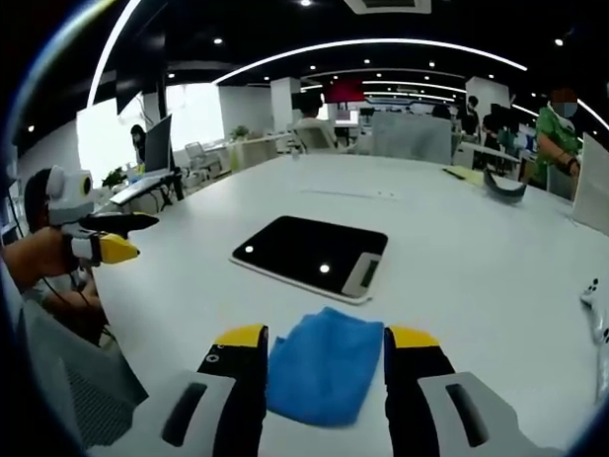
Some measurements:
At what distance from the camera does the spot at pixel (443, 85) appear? About 412.4cm.
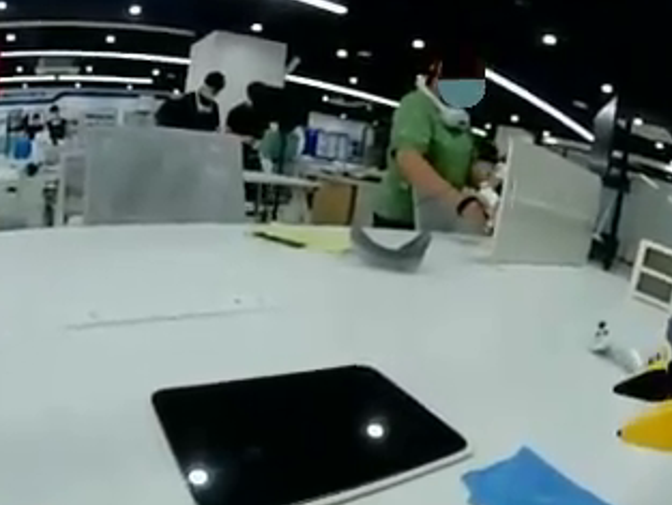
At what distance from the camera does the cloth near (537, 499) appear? About 27.8cm.
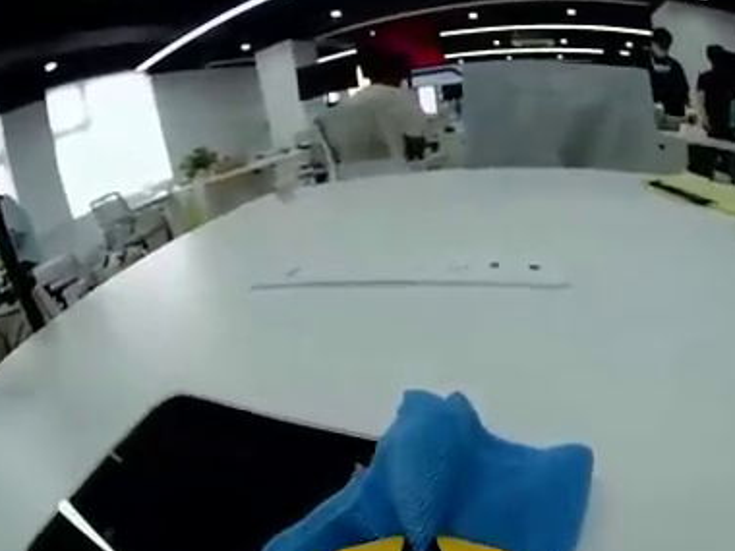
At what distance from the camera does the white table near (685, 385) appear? About 15.8cm.
